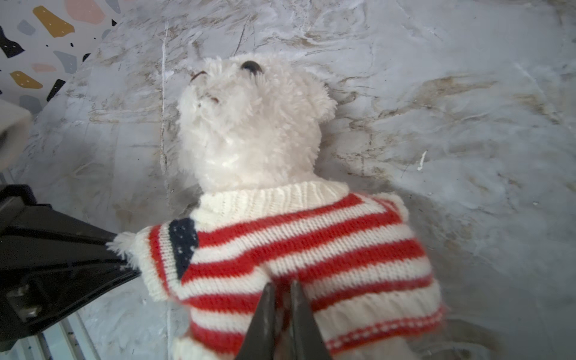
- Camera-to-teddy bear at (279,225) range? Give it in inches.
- Maybe 4.3 inches.
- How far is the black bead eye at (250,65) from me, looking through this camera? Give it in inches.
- I'd say 6.0 inches.
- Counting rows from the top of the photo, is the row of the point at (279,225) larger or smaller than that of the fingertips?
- The row number is smaller for the point at (279,225).
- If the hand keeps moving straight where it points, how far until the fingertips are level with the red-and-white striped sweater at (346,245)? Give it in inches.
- About 0.6 inches along the axis.
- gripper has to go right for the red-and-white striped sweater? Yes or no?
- yes
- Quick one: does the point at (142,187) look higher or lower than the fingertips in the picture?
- In the picture, the point at (142,187) appears higher than the fingertips.
